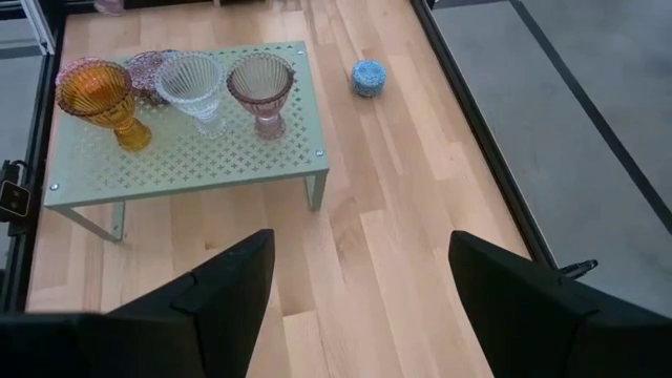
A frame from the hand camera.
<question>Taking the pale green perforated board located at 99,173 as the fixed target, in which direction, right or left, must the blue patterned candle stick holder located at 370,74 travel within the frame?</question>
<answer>Left</answer>
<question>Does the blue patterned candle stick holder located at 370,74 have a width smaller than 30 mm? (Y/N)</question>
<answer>N</answer>
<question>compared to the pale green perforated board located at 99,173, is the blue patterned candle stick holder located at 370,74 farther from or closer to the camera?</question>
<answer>Farther</answer>
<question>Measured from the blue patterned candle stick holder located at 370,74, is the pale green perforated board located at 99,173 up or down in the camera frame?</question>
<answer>Down</answer>
